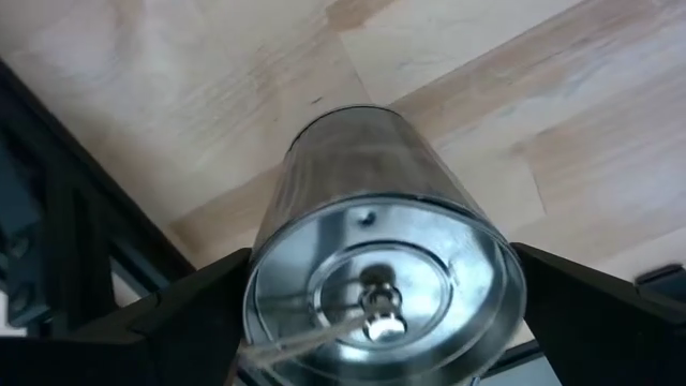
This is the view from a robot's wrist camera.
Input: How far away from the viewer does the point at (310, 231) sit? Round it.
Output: 8 cm
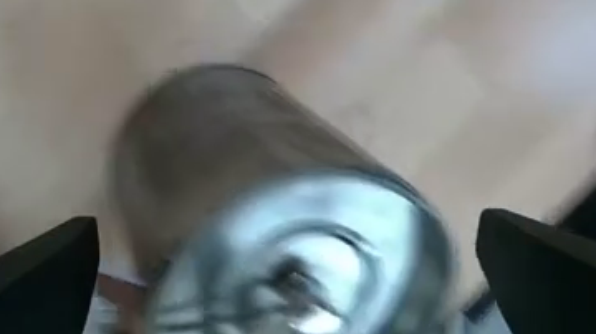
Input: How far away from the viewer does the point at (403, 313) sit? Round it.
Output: 13 cm
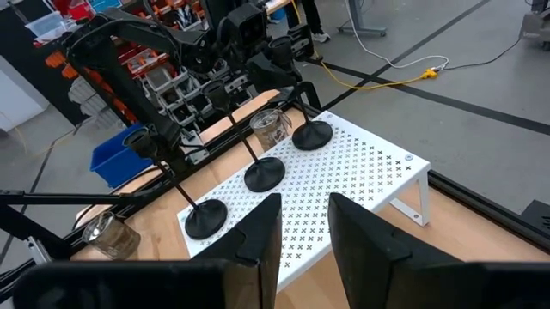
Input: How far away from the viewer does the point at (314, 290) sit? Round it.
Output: 43 cm
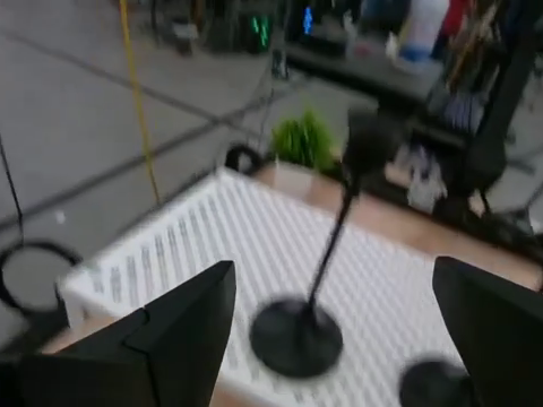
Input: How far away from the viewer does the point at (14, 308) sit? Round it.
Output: 130 cm
